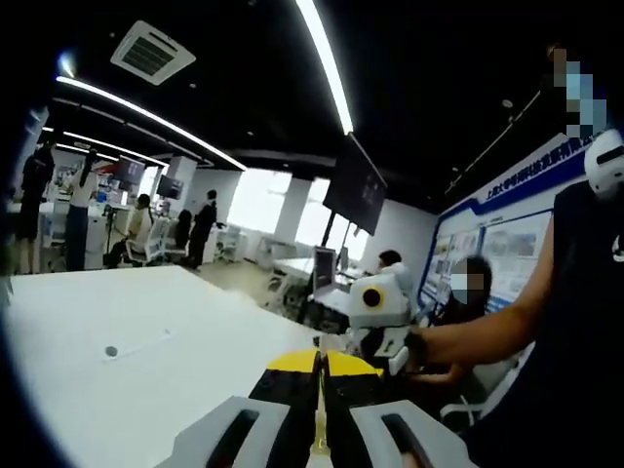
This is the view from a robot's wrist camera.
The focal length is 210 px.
[INFO] point (168,240) observed depth: 2.4 m.
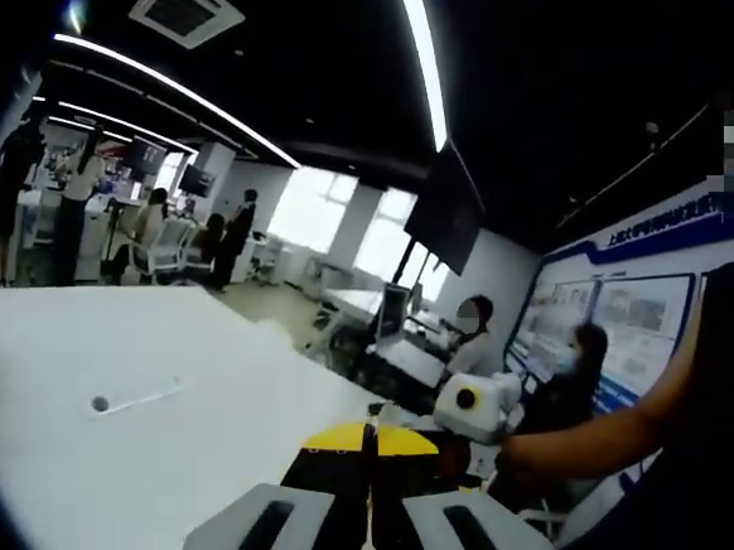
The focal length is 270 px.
[INFO] point (563,313) observed depth: 2.4 m.
